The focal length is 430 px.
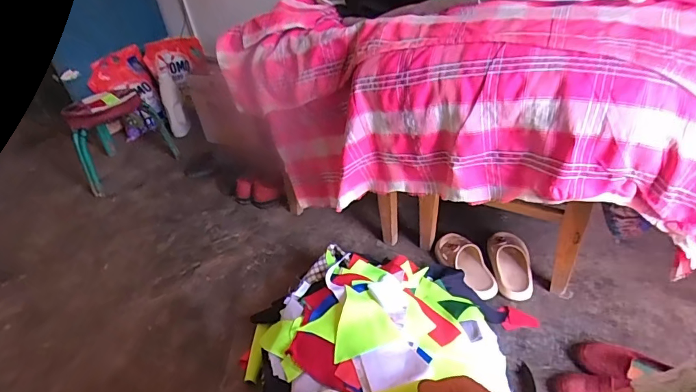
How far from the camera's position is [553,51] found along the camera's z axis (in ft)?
2.28

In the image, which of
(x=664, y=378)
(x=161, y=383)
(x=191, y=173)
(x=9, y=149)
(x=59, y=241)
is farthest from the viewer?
(x=9, y=149)

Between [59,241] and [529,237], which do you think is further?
[59,241]

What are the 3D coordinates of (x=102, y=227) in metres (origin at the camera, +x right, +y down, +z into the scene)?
(-0.819, 0.106, 1.433)

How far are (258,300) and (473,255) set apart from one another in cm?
57.1

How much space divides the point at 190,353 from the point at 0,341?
0.52 metres

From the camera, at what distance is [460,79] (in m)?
0.76

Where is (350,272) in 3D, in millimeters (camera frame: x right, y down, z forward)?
(6, 183, 1028)

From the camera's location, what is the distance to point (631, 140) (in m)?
0.65

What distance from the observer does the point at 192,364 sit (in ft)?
3.23

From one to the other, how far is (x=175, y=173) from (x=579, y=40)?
1.40 m

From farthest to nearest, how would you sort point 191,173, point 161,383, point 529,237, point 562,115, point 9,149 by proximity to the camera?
point 9,149
point 191,173
point 529,237
point 161,383
point 562,115

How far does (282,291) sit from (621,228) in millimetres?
792

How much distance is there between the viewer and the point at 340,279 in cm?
102.3

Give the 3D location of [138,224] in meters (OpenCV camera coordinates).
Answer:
(-0.713, 0.097, 1.464)

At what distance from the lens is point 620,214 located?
763 millimetres

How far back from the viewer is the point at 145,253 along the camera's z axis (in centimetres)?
131.8

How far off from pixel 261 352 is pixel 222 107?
108.2 cm

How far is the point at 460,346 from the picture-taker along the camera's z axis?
856mm

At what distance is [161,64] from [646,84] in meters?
1.81

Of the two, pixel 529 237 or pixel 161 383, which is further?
pixel 529 237

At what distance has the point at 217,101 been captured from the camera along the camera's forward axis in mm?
1676

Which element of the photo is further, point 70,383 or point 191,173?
point 191,173
